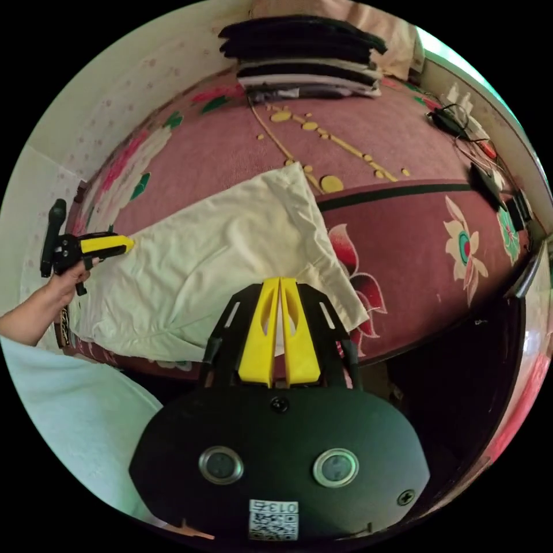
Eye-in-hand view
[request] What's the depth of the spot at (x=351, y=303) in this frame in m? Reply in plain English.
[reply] Relative to the camera, the spot at (x=351, y=303) sits at a depth of 0.207 metres.
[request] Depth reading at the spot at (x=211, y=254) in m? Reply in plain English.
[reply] In camera coordinates, the spot at (x=211, y=254) has a depth of 0.276 metres.
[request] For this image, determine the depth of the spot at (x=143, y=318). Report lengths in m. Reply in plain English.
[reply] From the viewpoint of this photo, the spot at (x=143, y=318) is 0.304 metres away.
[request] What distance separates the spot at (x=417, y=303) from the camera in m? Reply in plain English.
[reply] The spot at (x=417, y=303) sits 0.219 metres from the camera.
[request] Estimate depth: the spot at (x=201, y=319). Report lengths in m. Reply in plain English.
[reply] Relative to the camera, the spot at (x=201, y=319) sits at a depth of 0.262 metres.
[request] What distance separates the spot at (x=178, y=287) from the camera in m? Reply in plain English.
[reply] Seen from the camera, the spot at (x=178, y=287) lies at a depth of 0.283 metres.
